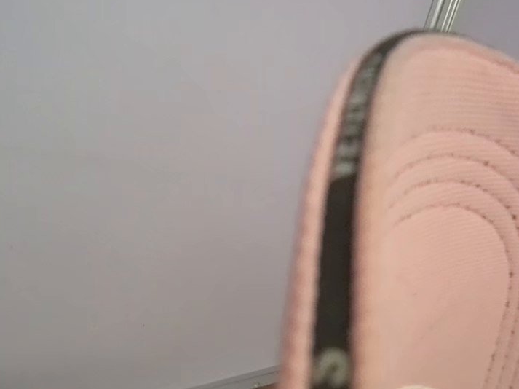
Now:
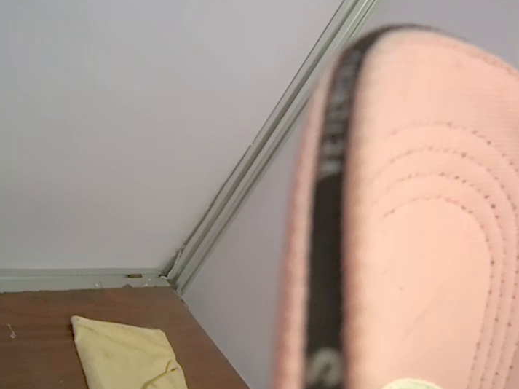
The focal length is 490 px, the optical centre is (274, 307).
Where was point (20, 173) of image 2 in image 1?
[180, 302]
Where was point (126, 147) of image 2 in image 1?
[255, 255]
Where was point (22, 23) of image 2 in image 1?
[162, 186]
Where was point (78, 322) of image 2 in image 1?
out of view
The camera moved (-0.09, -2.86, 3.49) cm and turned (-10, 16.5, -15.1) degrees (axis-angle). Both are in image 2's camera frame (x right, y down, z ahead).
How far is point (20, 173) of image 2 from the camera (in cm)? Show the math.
Match in image 1: (180, 302)
Lens distortion: small, but non-square pixels can throw off triangulation
Depth by eye: about 50.6 cm
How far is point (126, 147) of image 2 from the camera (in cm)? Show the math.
Match in image 1: (255, 255)
Lens distortion: small, but non-square pixels can throw off triangulation
Depth by eye: about 57.4 cm
